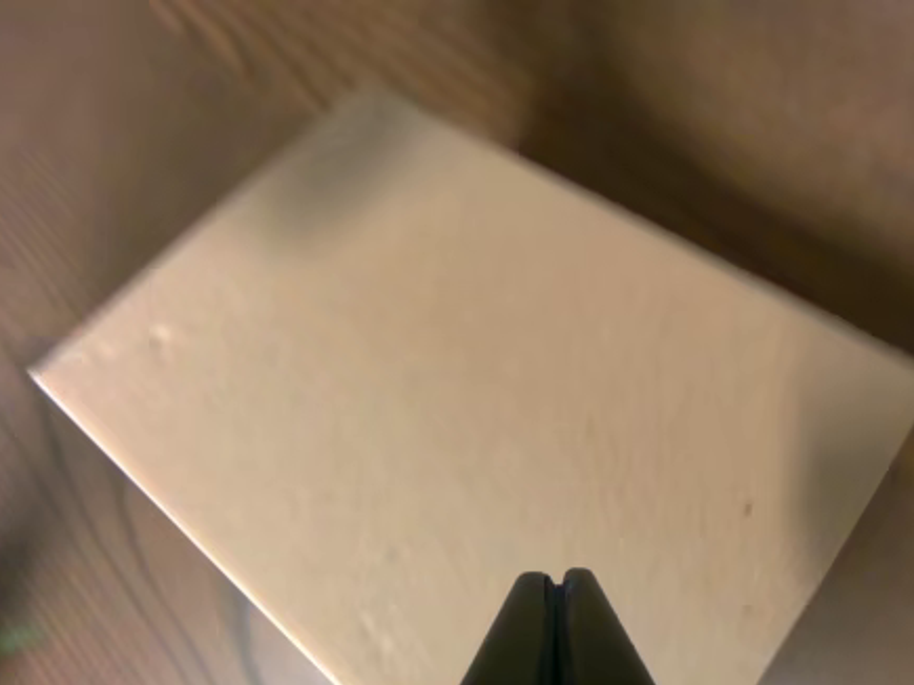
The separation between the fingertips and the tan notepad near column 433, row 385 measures 0.099 m.
